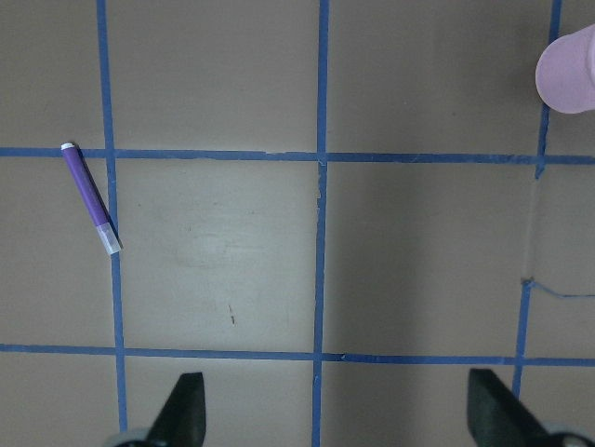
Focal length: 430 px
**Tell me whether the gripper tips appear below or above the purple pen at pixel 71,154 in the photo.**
In the photo, the gripper tips are below the purple pen at pixel 71,154.

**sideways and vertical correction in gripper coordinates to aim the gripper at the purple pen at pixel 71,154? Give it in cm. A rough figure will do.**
The gripper should go 27 cm to the left and 10 cm up.

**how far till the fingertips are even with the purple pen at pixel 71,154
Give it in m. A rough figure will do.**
I'd say 0.34 m.

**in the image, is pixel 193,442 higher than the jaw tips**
No.

